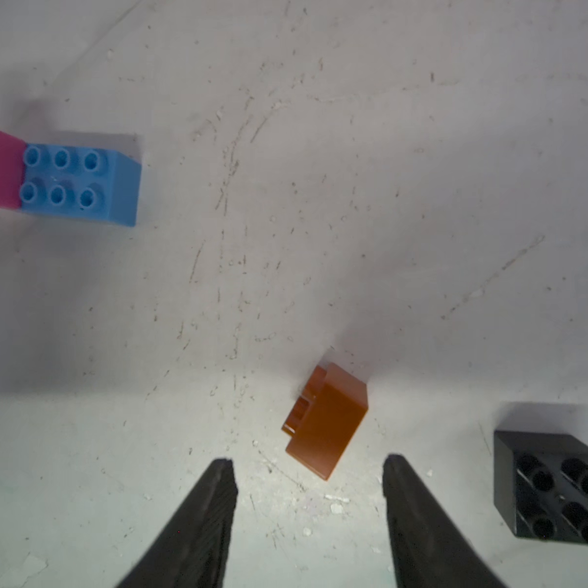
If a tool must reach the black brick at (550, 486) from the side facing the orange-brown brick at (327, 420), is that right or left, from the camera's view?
Left.
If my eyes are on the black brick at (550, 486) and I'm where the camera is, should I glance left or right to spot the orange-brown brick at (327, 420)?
Left.
